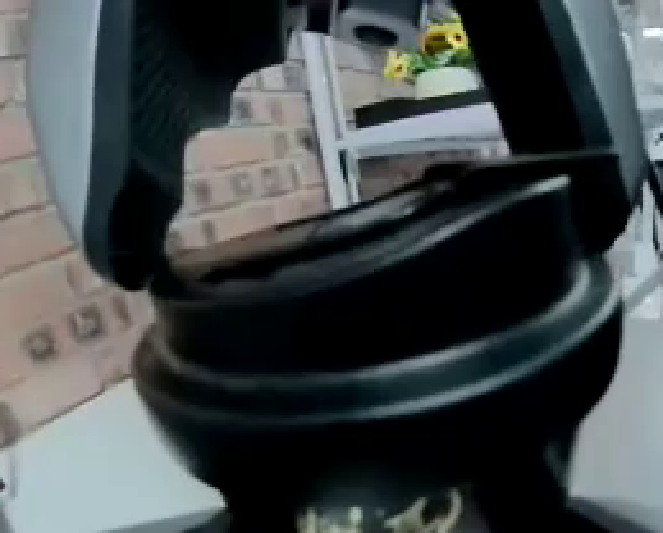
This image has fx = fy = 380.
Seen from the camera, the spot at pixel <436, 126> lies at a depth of 23.2 in.
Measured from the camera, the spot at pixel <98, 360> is 18.1 in away.
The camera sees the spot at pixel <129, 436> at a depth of 13.9 in.
